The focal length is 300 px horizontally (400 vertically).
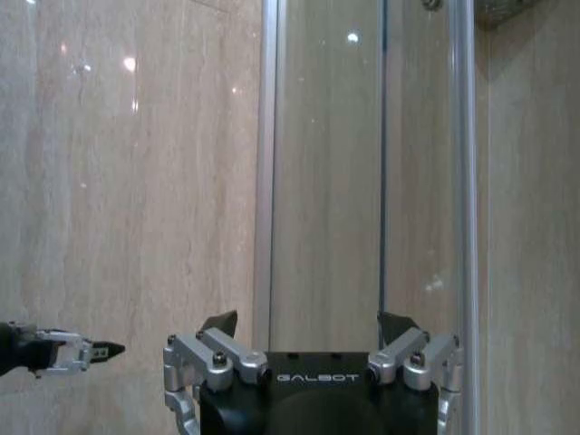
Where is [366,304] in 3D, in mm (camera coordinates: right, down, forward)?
(100, 84, 393)

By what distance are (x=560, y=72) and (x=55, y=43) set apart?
131.4cm

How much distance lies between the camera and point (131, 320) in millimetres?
589

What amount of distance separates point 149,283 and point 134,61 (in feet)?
1.128

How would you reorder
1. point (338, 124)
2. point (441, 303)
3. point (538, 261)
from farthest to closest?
1. point (538, 261)
2. point (338, 124)
3. point (441, 303)

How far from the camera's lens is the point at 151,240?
0.607 metres

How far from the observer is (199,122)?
0.653 meters

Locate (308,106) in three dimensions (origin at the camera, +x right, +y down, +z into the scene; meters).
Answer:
(0.032, -0.168, 0.579)

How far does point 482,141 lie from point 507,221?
0.771 ft

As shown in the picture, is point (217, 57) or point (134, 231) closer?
point (134, 231)

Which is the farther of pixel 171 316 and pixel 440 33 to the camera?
pixel 171 316

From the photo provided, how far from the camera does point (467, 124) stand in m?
0.306

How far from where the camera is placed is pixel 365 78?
405 mm

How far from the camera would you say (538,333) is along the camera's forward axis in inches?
36.44

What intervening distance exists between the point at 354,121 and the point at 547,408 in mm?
998

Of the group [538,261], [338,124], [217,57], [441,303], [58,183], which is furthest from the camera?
[538,261]

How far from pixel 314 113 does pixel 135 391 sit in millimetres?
545

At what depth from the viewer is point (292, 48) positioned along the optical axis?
664 millimetres

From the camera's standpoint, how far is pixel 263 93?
708 mm

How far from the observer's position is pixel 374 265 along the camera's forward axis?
380 millimetres

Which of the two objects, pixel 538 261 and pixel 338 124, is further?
pixel 538 261

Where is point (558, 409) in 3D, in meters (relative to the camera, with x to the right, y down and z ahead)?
(0.796, 0.424, 0.873)

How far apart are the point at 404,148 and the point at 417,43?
92 millimetres
